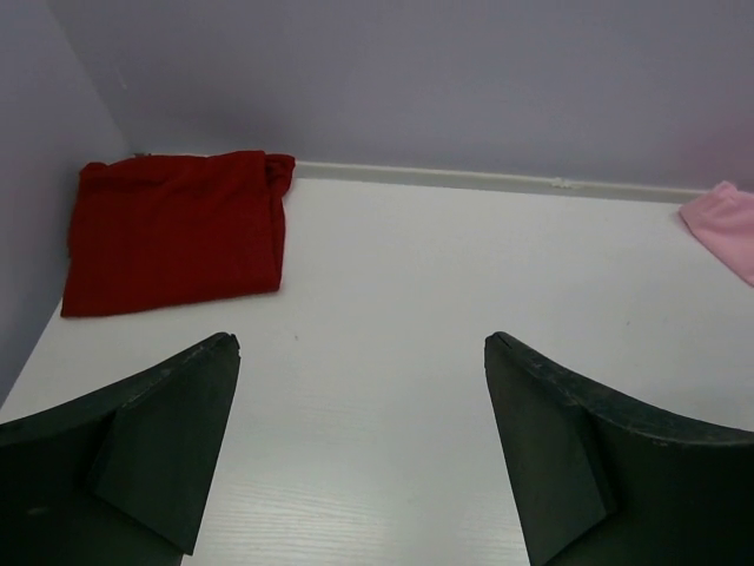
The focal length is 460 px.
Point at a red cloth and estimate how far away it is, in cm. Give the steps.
Location: (169, 229)
Edge pixels: (68, 238), (285, 227)
Size in pixels = sqrt((285 - 68)^2 + (238 - 227)^2) = 217 px
Physical size: about 25.1 cm
Distance from the camera = focal length * physical size / size in pixels = 460 * 25.1 / 217 = 53.2 cm
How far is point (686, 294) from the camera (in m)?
0.53
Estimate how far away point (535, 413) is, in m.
0.10
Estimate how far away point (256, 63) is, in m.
0.54
